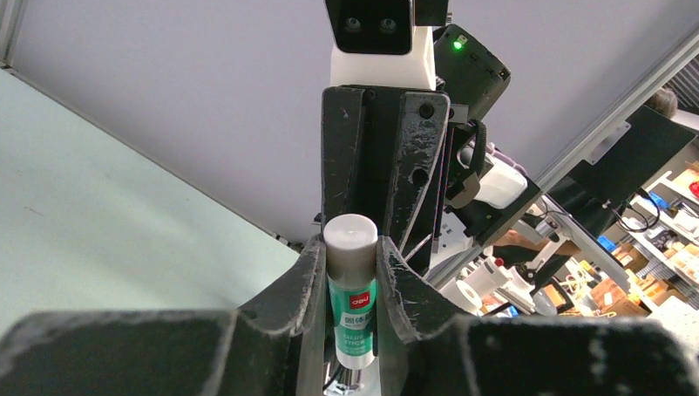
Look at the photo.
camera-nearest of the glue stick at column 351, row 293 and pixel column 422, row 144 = the glue stick at column 351, row 293
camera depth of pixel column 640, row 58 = 676 mm
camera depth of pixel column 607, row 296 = 3608 mm
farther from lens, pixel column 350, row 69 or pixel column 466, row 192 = pixel column 466, row 192
